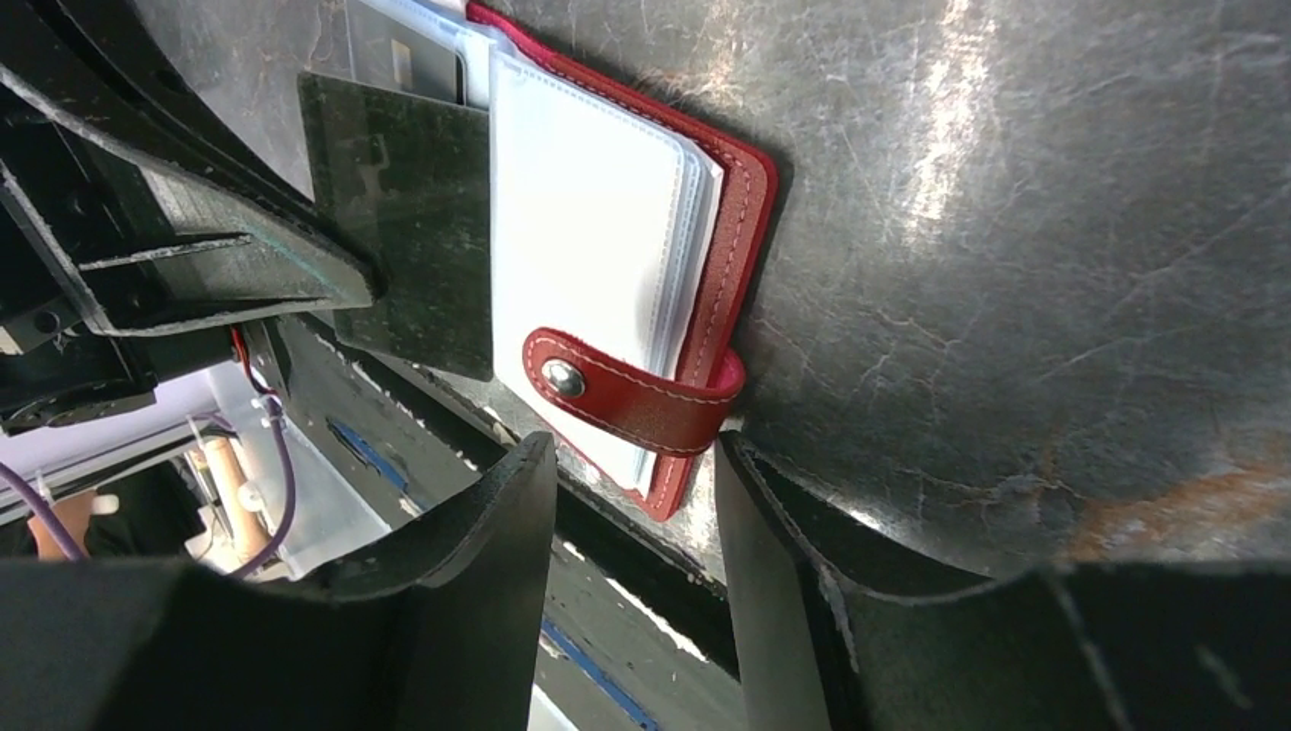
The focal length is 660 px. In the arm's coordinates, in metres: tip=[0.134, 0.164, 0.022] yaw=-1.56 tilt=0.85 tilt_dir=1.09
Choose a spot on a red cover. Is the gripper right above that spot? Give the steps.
Red cover: at (666, 414)
Where the gripper would land: (686, 414)
Gap right in the picture ~ 0.015 m (measured parallel to the ground, though from here the point appears left of the landing spot)
Gap up in the picture ~ 0.018 m
Picture right, in the arm's axes = (cos(yaw), sin(yaw)) = (cos(-1.56), sin(-1.56)) = (0.011, -1.000)
Picture up, in the arm's axes = (-sin(yaw), cos(yaw)) = (1.000, 0.011)
Move = gap right * picture right + gap up * picture up = 0.015 * (0.011, -1.000) + 0.018 * (1.000, 0.011) = (0.018, -0.015) m
Target = tip + move = (0.134, 0.164) + (0.018, -0.015) = (0.152, 0.149) m
Distance to move = sqrt(0.018**2 + (-0.015)**2) = 0.023 m
Lined up (within 0.02 m)? 0.023 >= 0.02, so no
